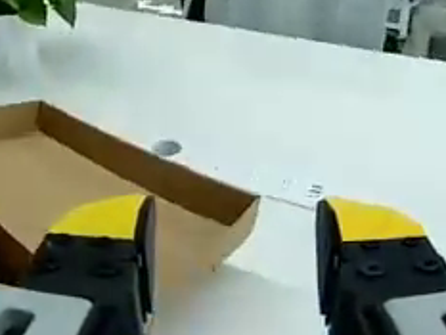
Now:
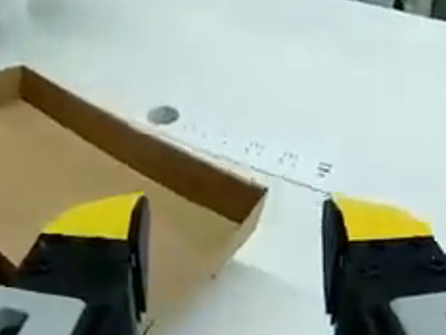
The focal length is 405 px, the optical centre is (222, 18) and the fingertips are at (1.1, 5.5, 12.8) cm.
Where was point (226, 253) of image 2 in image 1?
[225, 247]
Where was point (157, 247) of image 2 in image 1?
[163, 254]
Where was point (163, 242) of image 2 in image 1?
[169, 251]
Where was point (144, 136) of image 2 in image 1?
[148, 156]
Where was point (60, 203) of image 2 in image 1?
[67, 205]
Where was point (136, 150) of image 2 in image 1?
[142, 167]
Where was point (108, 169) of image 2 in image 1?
[118, 186]
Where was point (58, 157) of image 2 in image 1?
[74, 176]
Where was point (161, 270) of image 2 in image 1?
[165, 274]
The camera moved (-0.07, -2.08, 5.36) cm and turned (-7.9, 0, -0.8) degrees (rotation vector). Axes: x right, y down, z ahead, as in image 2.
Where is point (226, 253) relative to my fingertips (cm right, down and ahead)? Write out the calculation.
Same point in image 1: (225, 247)
Lens distortion: noticeable, but triangulation still works here
Corrected for the turn = (225, 247) rotated by (7.9, 0, 0.8) degrees = (222, 178)
Parallax in y = 178 - 253 = -75 px
Pixels from centre = 178 - 18 = 160 px
Depth = (focal length * move down - pixels from centre * move ahead) / parallax = (405 * (-2.08) - 160 * 5.36) / (-75) = (-842.4 - 857.6) / (-75) = -1700 / (-75) = 22.7 cm
Right of the camera ≈ 0.2 cm
Down from the camera ≈ 15.0 cm
From the fingertips = (right, down, depth) - fingertips = (0.2, 15.0, 22.7) - (1.1, 5.5, 12.8) = (-0.9, 9.5, 9.9) cm
Between the fingers? no
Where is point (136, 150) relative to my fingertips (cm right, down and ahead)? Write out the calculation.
Same point in image 1: (142, 167)
Lens distortion: too large to triangulate
Depth by eye ≈ 33.5 cm
Right of the camera ≈ -7.5 cm
Down from the camera ≈ 11.5 cm
From the fingertips = (right, down, depth) - fingertips = (-7.5, 11.5, 33.5) - (1.1, 5.5, 12.8) = (-8.6, 6.0, 20.7) cm
Between the fingers? no
